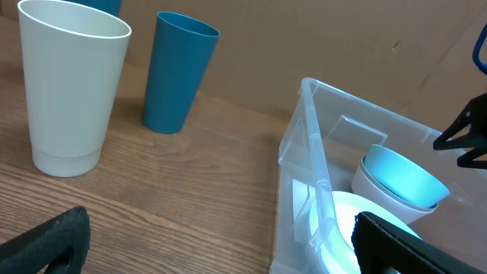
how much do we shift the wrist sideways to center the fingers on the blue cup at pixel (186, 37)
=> Should be 0.047 metres left.
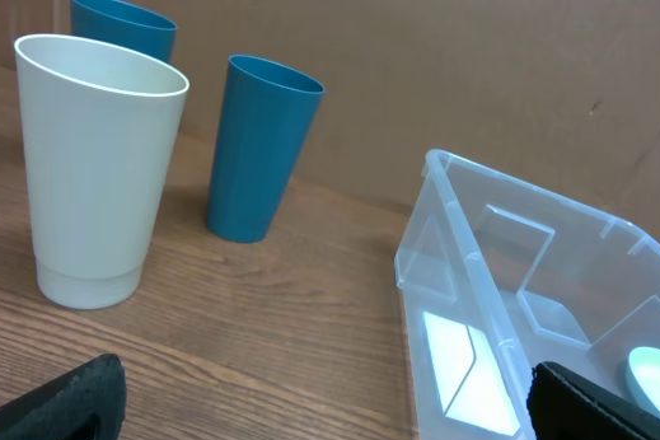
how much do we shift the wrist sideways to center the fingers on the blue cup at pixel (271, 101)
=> Should be 0.049 metres left.
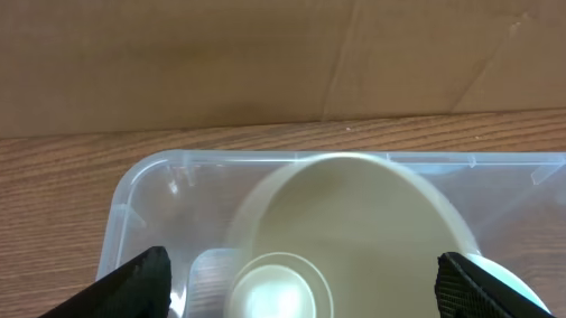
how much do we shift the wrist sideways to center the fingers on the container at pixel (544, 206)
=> Should be 0.156 metres right.
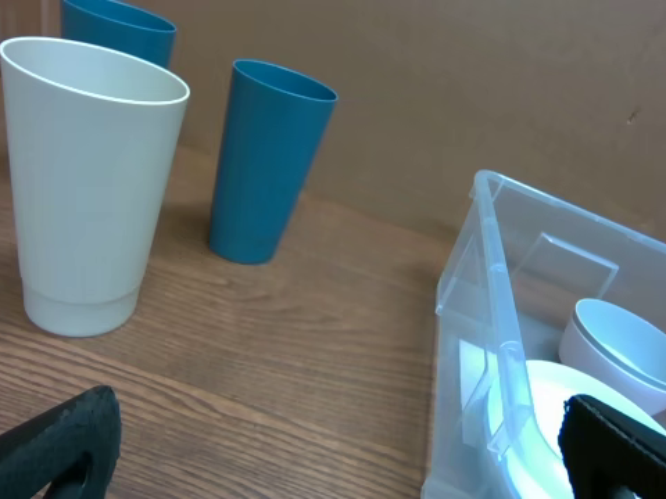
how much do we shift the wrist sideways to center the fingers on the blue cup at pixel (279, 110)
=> Should be 0.049 metres left.
